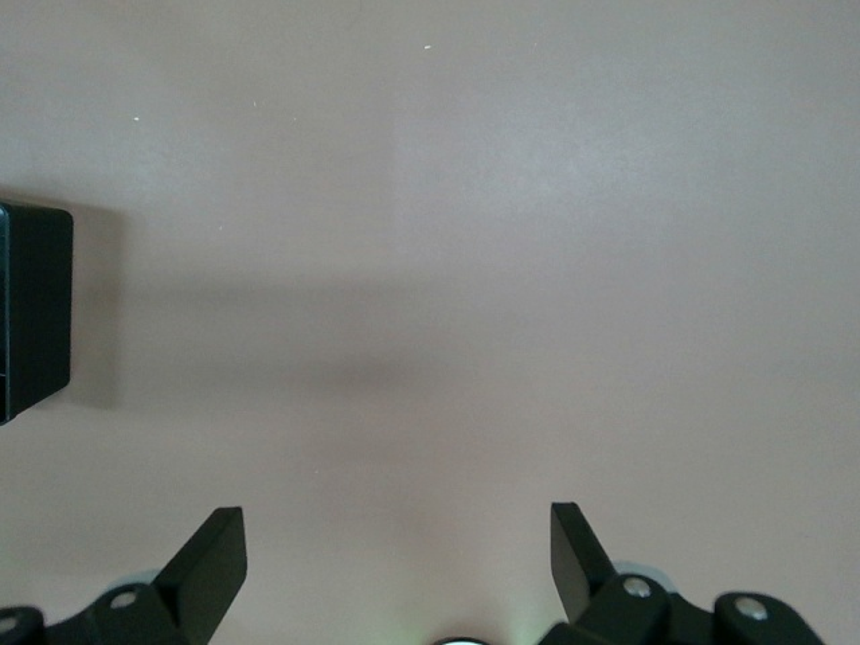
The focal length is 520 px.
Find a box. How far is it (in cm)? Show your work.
Pixel: (34, 308)
Edges: (36, 206), (36, 403)
Apparent size = 403 − 206 = 197 px
True size ≈ 22.2 cm
Distance from the camera = focal length × true size / apparent size = 520 × 22.2 / 197 = 58.6 cm
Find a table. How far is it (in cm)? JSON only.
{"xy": [397, 516], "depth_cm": 66.0}
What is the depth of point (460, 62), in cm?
54.3
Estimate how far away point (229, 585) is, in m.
0.138
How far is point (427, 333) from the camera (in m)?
0.607
